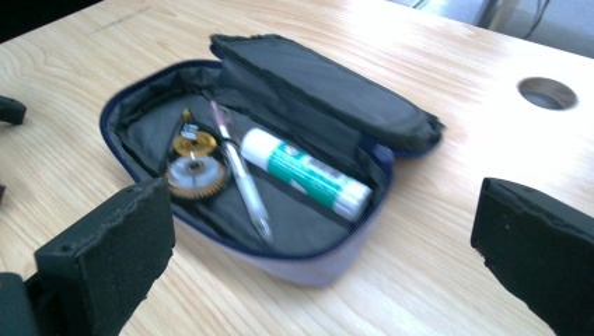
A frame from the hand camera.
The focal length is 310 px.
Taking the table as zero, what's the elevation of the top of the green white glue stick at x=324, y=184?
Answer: The top of the green white glue stick at x=324, y=184 is 3.1 cm above the table.
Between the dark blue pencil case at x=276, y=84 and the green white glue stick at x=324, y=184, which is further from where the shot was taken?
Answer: Between the green white glue stick at x=324, y=184 and the dark blue pencil case at x=276, y=84, the more distant from the lens is the dark blue pencil case.
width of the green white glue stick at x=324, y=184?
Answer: The real width of the green white glue stick at x=324, y=184 is roughly 2.3 cm.
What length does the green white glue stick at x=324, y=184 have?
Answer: Measured along its longest side, the green white glue stick at x=324, y=184 is about 10.0 cm.
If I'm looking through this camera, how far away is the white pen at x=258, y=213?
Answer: The camera is separated from the white pen at x=258, y=213 by 20.9 cm.
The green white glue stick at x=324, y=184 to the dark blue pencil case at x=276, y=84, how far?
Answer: Measured point to point, the green white glue stick at x=324, y=184 and the dark blue pencil case at x=276, y=84 are 9.3 cm apart.
